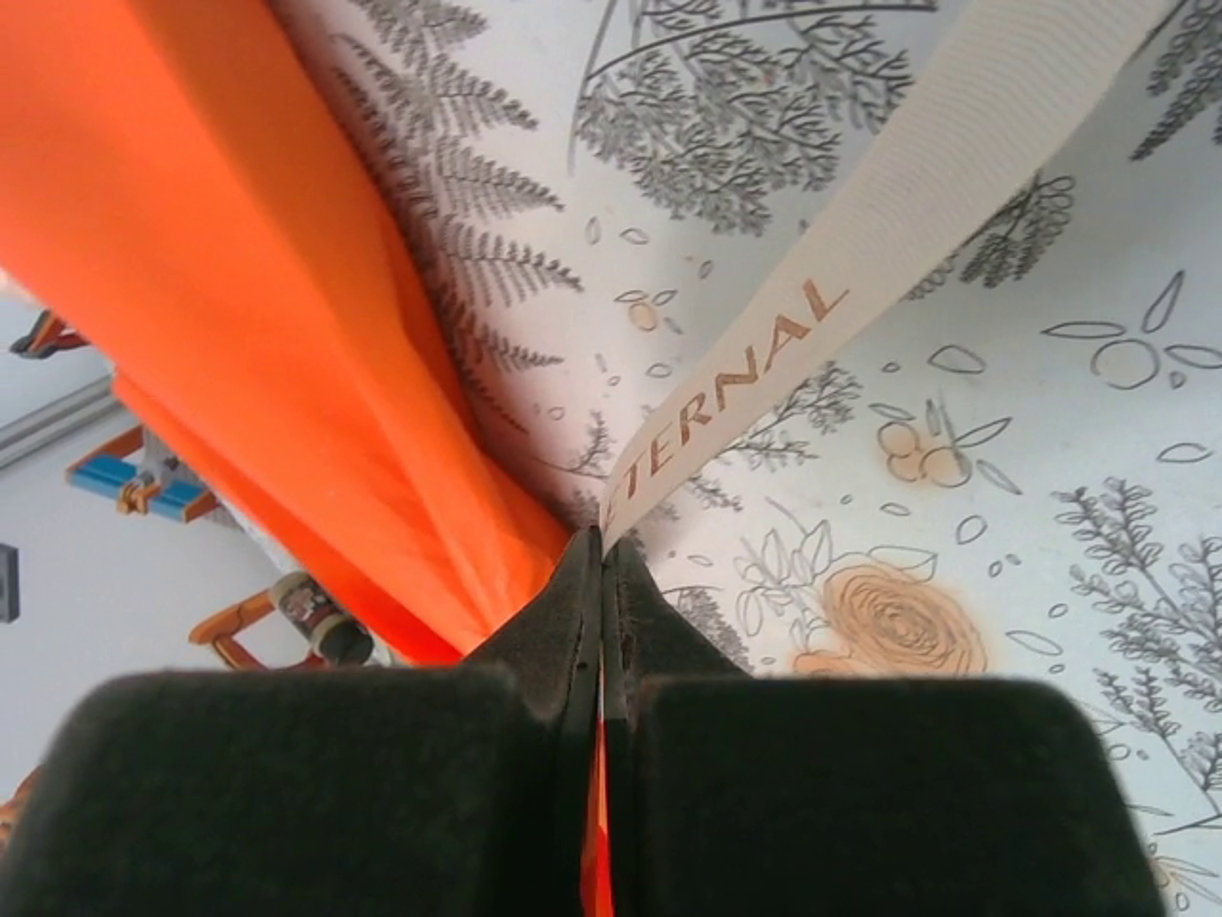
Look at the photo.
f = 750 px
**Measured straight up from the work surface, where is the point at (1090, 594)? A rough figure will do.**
0 inches

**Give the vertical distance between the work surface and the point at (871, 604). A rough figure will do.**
0 inches

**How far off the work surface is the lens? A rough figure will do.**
4 inches

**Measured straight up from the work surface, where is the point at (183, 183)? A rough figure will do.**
2 inches

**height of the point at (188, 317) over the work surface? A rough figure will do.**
2 inches

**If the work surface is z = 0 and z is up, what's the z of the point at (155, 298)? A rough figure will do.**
2 inches

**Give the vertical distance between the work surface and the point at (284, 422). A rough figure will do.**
2 inches

